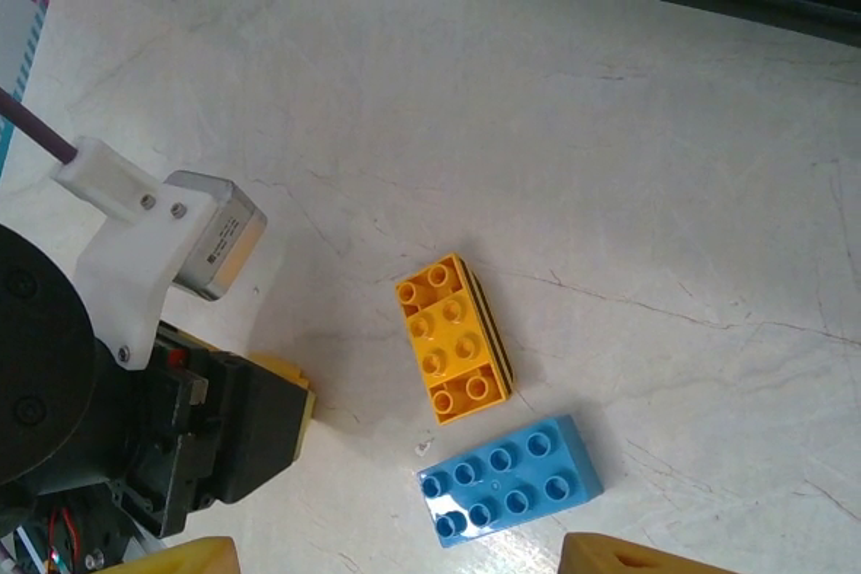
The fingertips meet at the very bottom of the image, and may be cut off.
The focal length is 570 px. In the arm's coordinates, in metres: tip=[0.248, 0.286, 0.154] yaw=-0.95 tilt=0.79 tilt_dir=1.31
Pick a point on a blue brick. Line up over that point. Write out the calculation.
Blue brick: pixel (512, 481)
Going straight down, the gripper lands at: (598, 485)
Error right in the image ≈ -0.030 m
Error up in the image ≈ 0.001 m
Image right, in the arm's axes = (cos(yaw), sin(yaw)) = (cos(-0.95), sin(-0.95)) = (0.582, -0.813)
Image up, in the arm's axes = (-sin(yaw), cos(yaw)) = (0.813, 0.582)
Move = error right * image right + error up * image up = -0.030 * (0.582, -0.813) + 0.001 * (0.813, 0.582) = (-0.017, 0.025) m
Goal = tip + move = (0.248, 0.286) + (-0.017, 0.025) = (0.231, 0.311) m
Length of the move = sqrt((-0.017)^2 + 0.025^2) = 0.030 m
Already lined up (within 0.02 m)? 0.030 >= 0.02, so no
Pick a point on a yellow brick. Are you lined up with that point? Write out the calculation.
Yellow brick: pixel (453, 338)
Going straight down, the gripper lands at: (598, 485)
Error right in the image ≈ -0.051 m
Error up in the image ≈ 0.056 m
Image right, in the arm's axes = (cos(yaw), sin(yaw)) = (cos(-0.95), sin(-0.95)) = (0.582, -0.813)
Image up, in the arm's axes = (-sin(yaw), cos(yaw)) = (0.813, 0.582)
Move = error right * image right + error up * image up = -0.051 * (0.582, -0.813) + 0.056 * (0.813, 0.582) = (0.016, 0.074) m
Goal = tip + move = (0.248, 0.286) + (0.016, 0.074) = (0.264, 0.360) m
Length of the move = sqrt(0.016^2 + 0.074^2) = 0.076 m
Lined up (within 0.02 m)? 0.076 >= 0.02, so no
